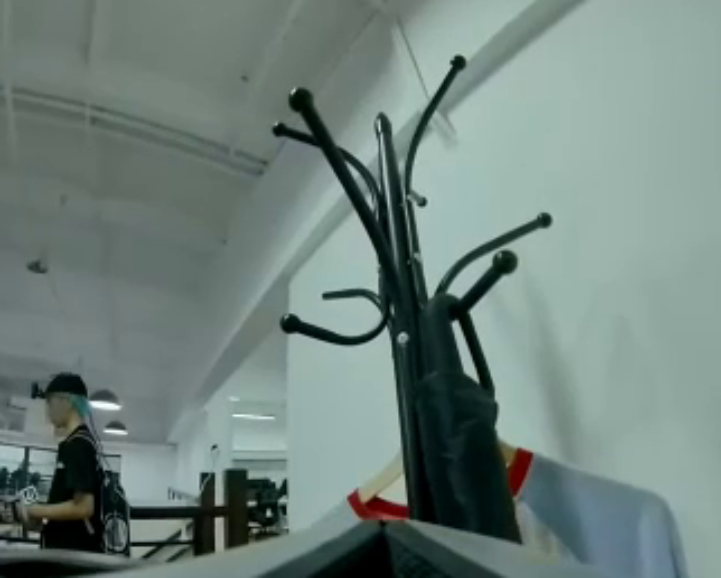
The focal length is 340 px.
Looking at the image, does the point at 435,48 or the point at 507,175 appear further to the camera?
the point at 435,48

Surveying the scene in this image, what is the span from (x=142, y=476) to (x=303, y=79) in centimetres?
721.7

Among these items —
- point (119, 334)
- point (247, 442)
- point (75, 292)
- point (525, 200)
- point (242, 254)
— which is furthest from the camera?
point (247, 442)

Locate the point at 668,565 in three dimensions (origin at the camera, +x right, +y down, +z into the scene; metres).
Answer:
(0.263, 0.225, 0.160)

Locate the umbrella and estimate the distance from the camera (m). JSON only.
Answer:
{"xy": [453, 424], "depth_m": 0.234}

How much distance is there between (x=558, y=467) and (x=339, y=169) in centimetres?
36.6

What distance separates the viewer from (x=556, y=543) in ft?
0.790

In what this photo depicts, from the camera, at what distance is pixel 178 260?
3748 millimetres

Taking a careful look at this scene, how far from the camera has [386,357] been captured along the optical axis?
92.7cm

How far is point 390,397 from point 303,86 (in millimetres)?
2074

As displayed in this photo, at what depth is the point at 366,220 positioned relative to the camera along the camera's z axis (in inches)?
13.69

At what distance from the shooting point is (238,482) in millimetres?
2331

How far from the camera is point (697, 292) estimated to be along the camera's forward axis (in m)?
0.347

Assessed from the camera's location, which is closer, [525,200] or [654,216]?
[654,216]

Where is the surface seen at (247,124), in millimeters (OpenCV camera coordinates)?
(-817, -1203, 2353)

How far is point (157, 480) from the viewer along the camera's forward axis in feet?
18.161

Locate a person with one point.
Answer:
[72, 460]

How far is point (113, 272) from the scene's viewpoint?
3581 millimetres

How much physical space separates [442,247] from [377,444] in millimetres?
553
